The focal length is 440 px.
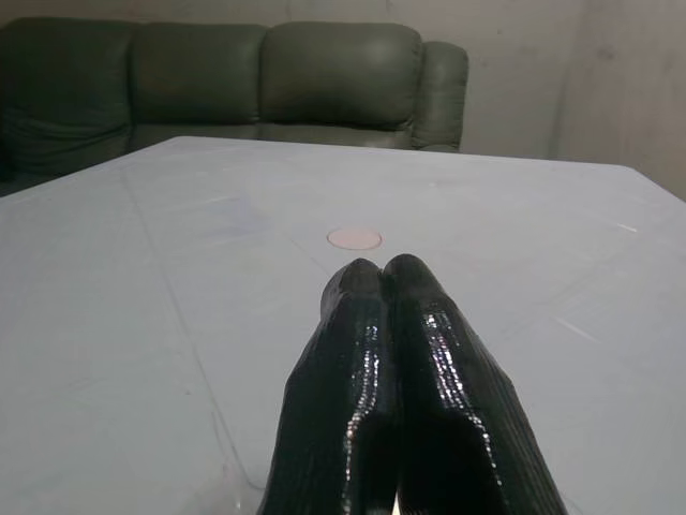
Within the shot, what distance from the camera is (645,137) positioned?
1003mm

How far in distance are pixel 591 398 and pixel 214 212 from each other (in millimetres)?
348

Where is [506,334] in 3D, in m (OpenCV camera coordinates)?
(0.101, 0.047, 0.261)

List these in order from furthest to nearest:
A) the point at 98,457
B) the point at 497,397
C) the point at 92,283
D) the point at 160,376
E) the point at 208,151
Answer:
1. the point at 208,151
2. the point at 92,283
3. the point at 160,376
4. the point at 98,457
5. the point at 497,397

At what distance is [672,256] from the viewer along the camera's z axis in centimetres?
37.0

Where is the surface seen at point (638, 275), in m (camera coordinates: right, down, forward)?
(0.234, 0.015, 0.337)

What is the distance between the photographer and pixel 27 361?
0.23 meters

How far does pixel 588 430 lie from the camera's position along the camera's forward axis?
7.66 inches

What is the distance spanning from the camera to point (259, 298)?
0.936ft

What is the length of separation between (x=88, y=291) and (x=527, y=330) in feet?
0.93

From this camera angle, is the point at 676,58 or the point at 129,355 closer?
the point at 129,355

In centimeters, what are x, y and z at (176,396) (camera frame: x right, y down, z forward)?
(-7.6, 6.6, 20.5)

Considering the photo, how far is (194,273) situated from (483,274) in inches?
8.48

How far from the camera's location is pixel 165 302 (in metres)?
0.28

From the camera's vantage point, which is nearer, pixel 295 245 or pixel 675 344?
pixel 675 344

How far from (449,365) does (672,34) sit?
48.40 inches

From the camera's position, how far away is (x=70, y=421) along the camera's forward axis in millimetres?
190

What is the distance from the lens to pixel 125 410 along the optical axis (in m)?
0.20

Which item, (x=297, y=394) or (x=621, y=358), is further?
(x=621, y=358)

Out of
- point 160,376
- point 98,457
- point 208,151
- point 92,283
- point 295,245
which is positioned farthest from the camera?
point 208,151

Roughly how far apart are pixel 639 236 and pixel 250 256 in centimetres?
36.1

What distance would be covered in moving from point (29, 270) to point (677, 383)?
411 millimetres

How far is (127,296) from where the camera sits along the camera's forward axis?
283 millimetres
